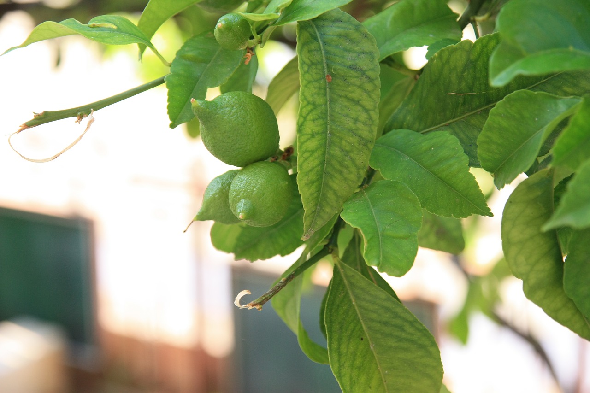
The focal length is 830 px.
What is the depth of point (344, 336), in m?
0.454
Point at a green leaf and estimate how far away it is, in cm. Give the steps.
Location: (334, 113)
Endpoints: (321, 226), (341, 12)
Span in pixels = sqrt((341 - 321)**2 + (226 - 12)**2) = 215 px
True span ~ 10.7 cm
Depth = focal length * true span / span in pixels = 830 * 10.7 / 215 = 41.3 cm
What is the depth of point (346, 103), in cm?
41.6
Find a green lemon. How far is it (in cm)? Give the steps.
Location: (238, 127)
Endpoints: (191, 104), (278, 147)
Span in pixels = sqrt((278 - 191)**2 + (147 - 104)**2) = 97 px
True span ~ 5.1 cm
Depth = focal length * true span / span in pixels = 830 * 5.1 / 97 = 43.6 cm
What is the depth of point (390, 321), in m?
0.451
